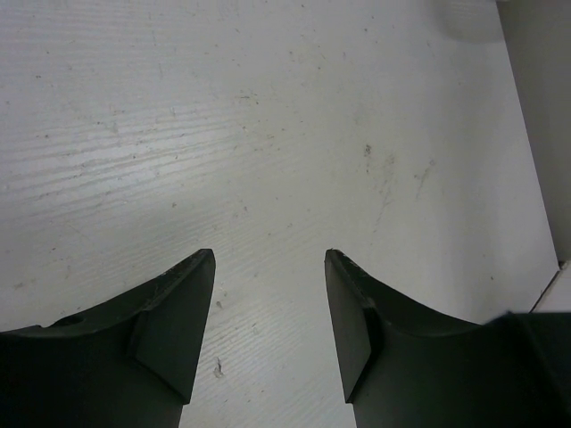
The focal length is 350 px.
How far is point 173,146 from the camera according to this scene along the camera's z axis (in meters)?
0.188

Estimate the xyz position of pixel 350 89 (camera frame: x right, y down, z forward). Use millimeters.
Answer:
(58, -105, 280)

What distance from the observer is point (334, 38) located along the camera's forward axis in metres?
0.275

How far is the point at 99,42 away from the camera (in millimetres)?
170

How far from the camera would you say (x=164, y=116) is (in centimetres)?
18.7

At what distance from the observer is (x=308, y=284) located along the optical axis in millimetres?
235

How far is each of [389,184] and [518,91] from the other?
1.255 ft

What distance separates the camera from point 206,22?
207mm

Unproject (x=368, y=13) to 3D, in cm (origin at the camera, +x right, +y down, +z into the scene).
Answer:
(7.9, -18.2, 30.5)

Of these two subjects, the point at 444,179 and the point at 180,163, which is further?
the point at 444,179

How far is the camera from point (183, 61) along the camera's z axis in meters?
0.196

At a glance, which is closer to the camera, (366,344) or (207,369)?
(366,344)

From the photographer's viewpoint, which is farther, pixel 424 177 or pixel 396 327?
pixel 424 177

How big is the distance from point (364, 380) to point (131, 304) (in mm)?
61

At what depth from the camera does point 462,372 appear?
0.046 meters

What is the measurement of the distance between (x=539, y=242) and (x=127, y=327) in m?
0.601

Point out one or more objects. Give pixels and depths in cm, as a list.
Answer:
- bare white table (267, 107): 22.8 cm

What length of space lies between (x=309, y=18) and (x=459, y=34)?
25.4 cm
